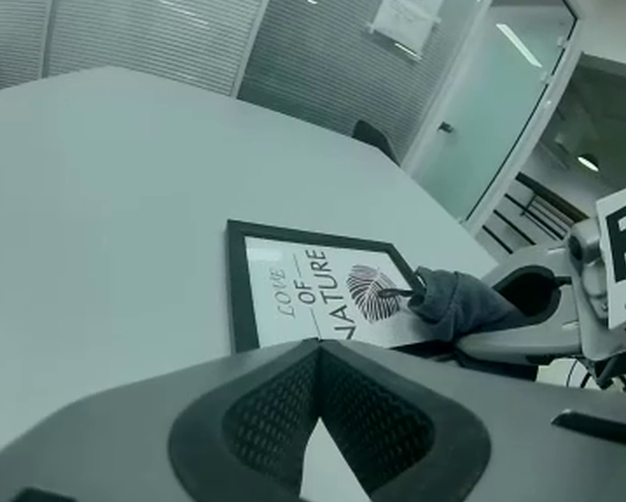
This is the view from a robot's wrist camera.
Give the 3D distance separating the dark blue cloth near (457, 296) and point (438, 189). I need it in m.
2.59 meters

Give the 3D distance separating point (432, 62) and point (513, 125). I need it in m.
1.13 meters

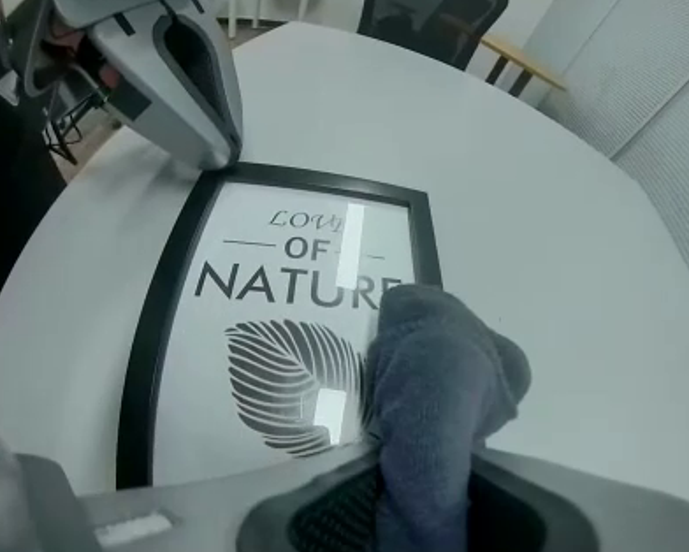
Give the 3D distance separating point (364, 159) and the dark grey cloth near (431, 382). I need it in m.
0.19 meters

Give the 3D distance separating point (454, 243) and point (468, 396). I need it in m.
0.13 meters

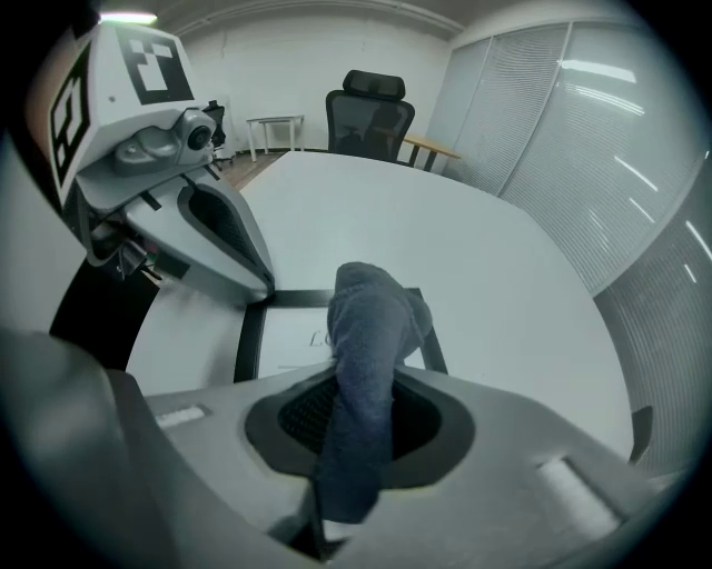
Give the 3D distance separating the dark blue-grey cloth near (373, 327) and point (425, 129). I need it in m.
3.82 meters

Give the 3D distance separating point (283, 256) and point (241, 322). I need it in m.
0.08 meters

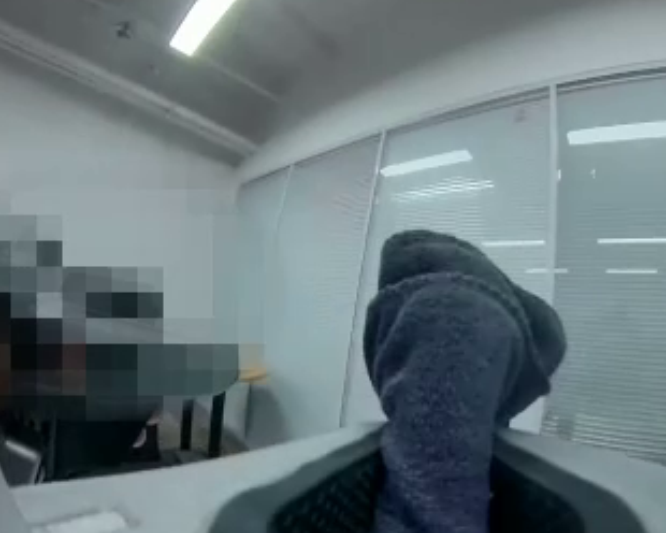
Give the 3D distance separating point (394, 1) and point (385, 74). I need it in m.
0.77 meters

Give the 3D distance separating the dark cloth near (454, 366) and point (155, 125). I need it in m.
4.29 meters

